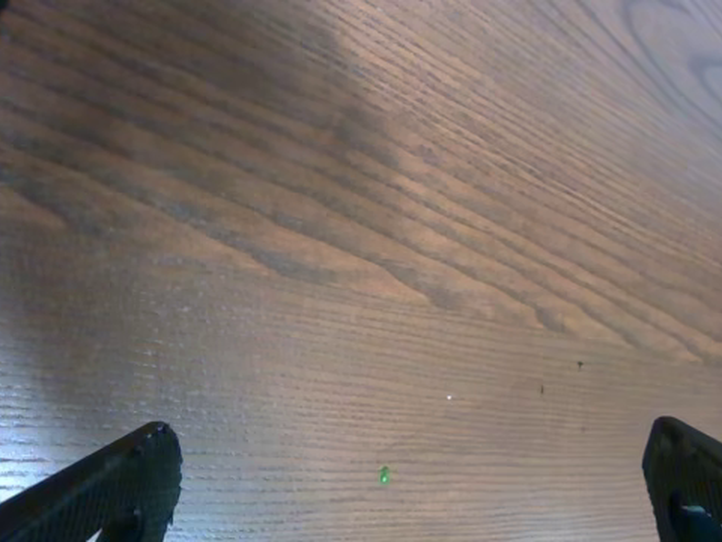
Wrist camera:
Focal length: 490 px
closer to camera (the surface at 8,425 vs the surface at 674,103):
the surface at 8,425
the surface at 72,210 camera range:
7.1 inches
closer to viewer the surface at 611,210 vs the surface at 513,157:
the surface at 513,157
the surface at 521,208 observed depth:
11.3 inches
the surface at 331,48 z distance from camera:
9.1 inches
